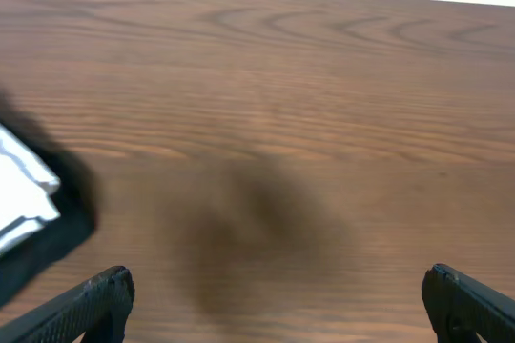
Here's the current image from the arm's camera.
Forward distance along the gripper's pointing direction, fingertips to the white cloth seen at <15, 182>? 0.109 m
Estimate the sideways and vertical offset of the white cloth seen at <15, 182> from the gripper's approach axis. left: 0.176 m, then down: 0.024 m
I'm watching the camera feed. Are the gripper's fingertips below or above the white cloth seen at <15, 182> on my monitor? below
